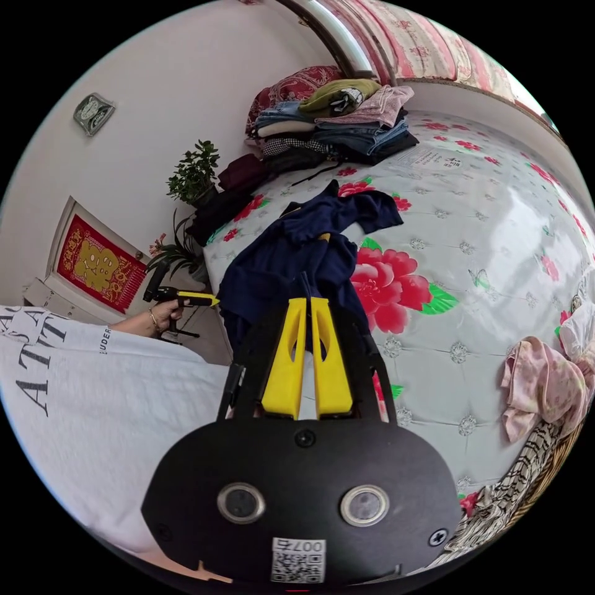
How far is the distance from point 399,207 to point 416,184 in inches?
6.06

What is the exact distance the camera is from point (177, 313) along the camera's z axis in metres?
0.421

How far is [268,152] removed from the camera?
2.379ft

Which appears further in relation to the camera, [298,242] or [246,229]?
[246,229]

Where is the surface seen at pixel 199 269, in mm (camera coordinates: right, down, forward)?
(-861, -300, 1369)

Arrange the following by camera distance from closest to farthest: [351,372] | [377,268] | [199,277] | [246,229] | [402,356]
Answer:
[351,372]
[402,356]
[377,268]
[246,229]
[199,277]

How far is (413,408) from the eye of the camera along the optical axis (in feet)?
0.680

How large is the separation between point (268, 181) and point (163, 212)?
96.0cm

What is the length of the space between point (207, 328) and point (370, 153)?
83.27 inches

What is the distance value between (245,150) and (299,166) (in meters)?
0.880

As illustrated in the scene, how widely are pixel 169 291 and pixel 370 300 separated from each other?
0.501 m

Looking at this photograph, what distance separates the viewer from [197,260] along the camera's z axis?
1380 millimetres

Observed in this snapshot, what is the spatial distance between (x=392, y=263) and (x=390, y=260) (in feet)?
0.038

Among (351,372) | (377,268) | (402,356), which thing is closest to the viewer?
(351,372)

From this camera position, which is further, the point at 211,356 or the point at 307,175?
the point at 211,356

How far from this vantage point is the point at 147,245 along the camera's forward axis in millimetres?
1152

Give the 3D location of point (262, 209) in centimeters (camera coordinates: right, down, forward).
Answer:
(-16.0, -41.6, 70.3)

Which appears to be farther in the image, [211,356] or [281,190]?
[211,356]

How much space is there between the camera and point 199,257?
4.569 ft

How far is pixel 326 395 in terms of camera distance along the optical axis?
2.47 inches

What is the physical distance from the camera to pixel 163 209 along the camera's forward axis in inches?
41.48

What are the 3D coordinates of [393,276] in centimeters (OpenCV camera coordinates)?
(19.3, -5.5, 32.2)

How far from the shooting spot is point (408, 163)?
47.0 centimetres
